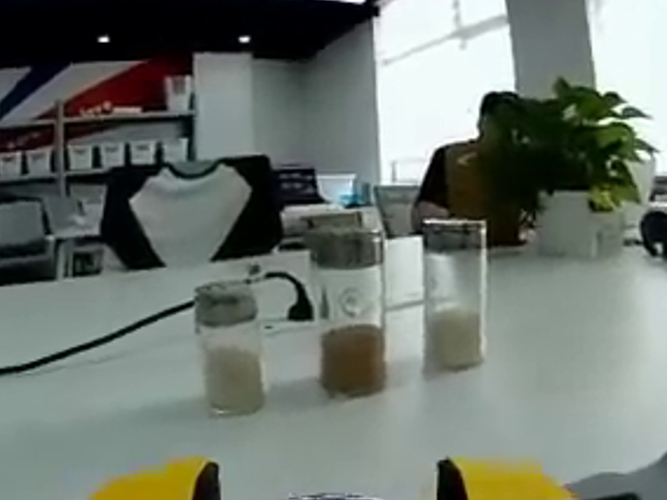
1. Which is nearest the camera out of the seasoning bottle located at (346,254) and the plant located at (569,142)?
The nearer one is the seasoning bottle.
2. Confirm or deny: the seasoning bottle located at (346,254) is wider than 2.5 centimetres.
yes
